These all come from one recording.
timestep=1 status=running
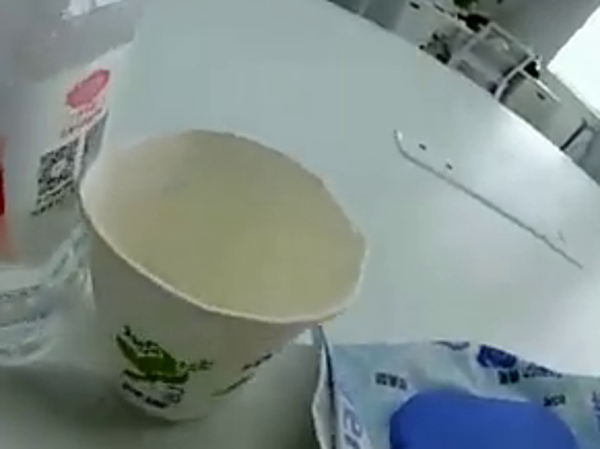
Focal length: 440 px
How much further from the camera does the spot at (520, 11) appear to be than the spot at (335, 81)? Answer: Approx. 404.8 cm
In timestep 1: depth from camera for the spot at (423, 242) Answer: Approx. 30.1 cm
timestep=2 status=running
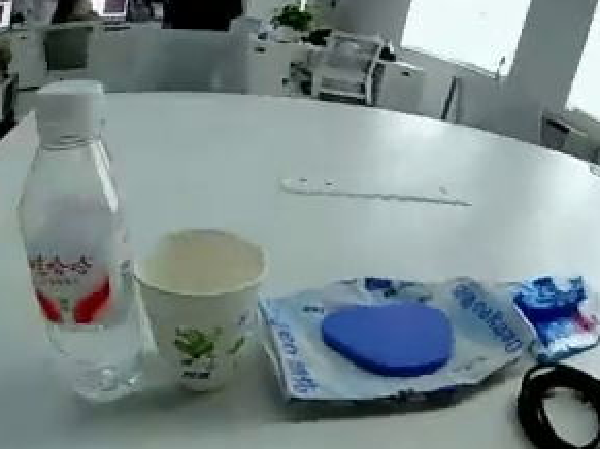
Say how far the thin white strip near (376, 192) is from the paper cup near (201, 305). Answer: Approx. 41.5 cm
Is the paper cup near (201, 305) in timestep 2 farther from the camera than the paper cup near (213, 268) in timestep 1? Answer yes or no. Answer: Yes
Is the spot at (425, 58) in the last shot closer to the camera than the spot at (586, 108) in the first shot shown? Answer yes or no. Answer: No
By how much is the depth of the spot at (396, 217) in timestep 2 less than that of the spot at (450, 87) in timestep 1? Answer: 21.5 cm
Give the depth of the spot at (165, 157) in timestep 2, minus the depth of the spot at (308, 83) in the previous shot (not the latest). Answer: 17.7 cm
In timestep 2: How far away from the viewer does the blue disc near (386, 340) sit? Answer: Approx. 29.9 cm
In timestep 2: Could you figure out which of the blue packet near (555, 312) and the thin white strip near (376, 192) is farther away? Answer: The thin white strip
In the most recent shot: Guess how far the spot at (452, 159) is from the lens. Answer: Approx. 85.6 cm
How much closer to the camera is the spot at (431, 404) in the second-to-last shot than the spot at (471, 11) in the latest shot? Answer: 333.8 cm
